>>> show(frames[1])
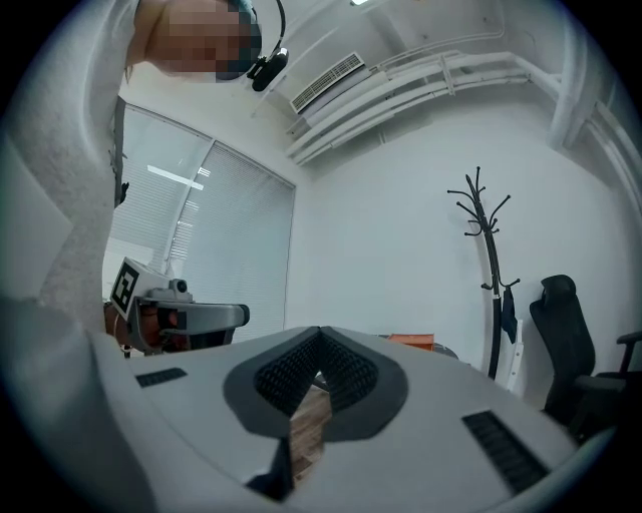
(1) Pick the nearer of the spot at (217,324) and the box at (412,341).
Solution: spot at (217,324)
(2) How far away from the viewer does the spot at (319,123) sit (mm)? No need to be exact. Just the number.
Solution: 1372
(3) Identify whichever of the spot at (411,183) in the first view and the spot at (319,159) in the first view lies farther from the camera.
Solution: spot at (319,159) in the first view
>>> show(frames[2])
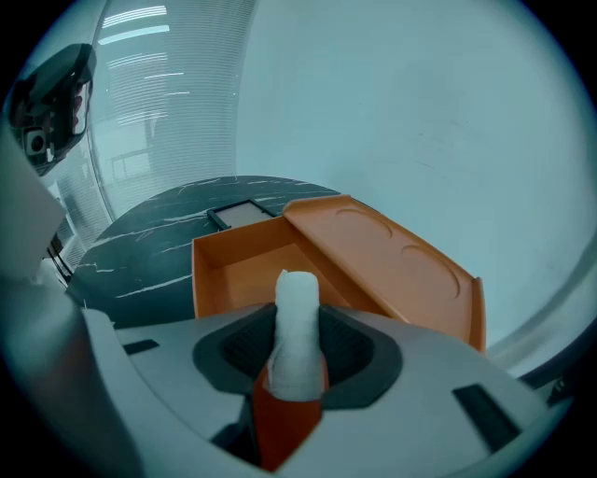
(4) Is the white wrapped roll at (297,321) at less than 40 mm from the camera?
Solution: Nope.
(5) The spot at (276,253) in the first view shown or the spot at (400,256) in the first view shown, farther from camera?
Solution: spot at (276,253) in the first view shown
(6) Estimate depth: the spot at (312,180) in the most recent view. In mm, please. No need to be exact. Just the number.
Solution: 714
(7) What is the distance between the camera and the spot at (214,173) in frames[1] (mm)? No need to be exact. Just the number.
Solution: 1099
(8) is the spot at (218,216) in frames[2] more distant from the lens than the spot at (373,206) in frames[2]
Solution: Nope.
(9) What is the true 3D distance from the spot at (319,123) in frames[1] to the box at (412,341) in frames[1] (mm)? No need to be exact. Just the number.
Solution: 2078
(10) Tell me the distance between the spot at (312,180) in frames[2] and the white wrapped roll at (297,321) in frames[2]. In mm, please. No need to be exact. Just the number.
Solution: 720
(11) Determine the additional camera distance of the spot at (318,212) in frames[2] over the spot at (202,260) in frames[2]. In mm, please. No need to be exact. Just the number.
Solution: 49
